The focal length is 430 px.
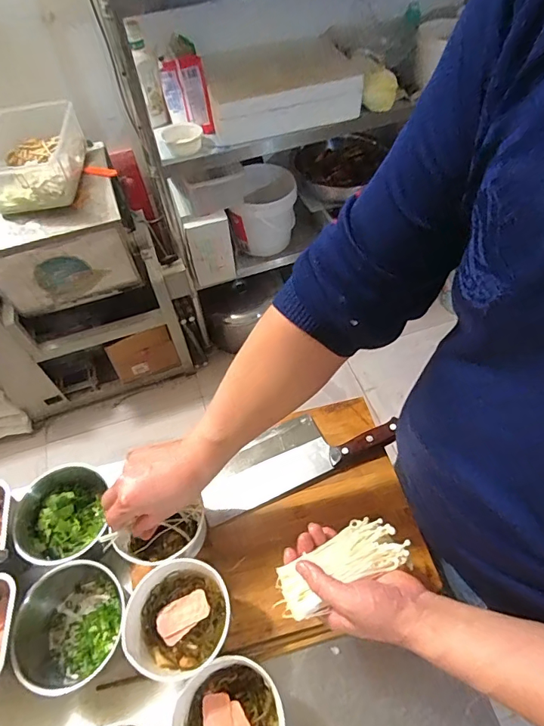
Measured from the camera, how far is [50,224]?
1.099 meters

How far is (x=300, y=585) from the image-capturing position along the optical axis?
0.464 meters

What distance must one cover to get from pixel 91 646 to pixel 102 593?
0.064 metres

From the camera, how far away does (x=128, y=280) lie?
1.405 metres

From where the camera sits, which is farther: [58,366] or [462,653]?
[58,366]

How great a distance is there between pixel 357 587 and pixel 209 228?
1.175 m

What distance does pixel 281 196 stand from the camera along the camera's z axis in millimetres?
1461

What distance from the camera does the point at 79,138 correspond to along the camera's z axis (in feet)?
3.830

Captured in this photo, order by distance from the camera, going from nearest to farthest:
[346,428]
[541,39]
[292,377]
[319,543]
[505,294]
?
[541,39] → [505,294] → [292,377] → [319,543] → [346,428]

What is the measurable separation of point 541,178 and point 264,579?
55.1 cm

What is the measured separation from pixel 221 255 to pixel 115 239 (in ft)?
1.173

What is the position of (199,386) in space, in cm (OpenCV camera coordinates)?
(-30.2, 9.9, 179.6)

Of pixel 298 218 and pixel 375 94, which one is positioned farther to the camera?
pixel 298 218

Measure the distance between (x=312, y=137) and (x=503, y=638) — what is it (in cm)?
129.2

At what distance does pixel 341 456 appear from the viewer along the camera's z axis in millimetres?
660

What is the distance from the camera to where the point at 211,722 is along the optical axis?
1.575ft

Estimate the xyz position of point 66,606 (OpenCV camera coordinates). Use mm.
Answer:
(-282, 332, 593)

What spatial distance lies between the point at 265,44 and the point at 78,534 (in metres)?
1.467

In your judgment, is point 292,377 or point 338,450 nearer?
point 292,377

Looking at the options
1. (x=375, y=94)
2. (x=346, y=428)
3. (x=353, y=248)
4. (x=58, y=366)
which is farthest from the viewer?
(x=58, y=366)

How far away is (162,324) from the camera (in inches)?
61.86

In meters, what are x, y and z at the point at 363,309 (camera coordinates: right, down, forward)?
(0.081, -0.047, 0.381)

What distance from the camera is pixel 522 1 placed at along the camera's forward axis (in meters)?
0.214
